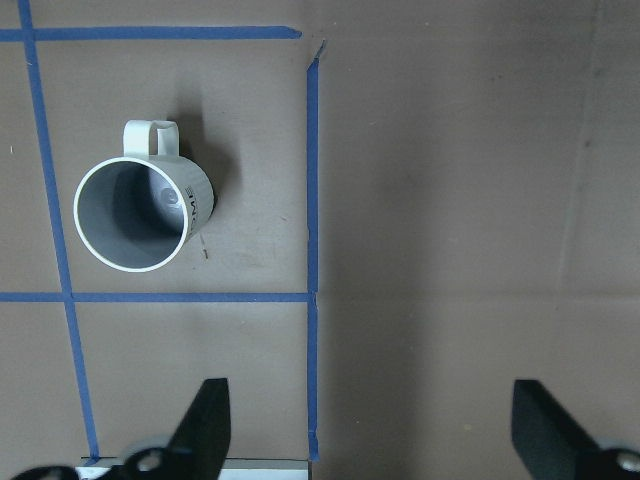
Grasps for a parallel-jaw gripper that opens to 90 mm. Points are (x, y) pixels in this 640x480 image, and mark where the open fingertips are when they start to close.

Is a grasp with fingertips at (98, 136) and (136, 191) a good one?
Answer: Yes

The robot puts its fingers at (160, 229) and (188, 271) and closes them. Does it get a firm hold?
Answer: Yes

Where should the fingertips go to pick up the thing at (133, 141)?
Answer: [[153, 194], [193, 145]]

